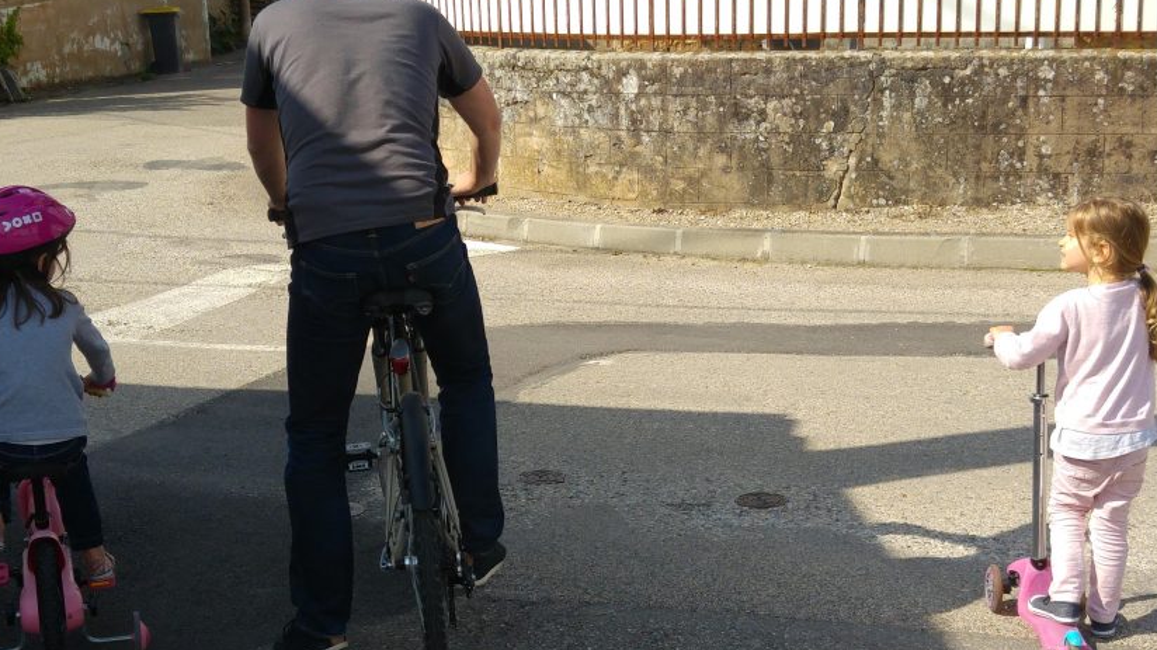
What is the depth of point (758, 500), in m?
5.75
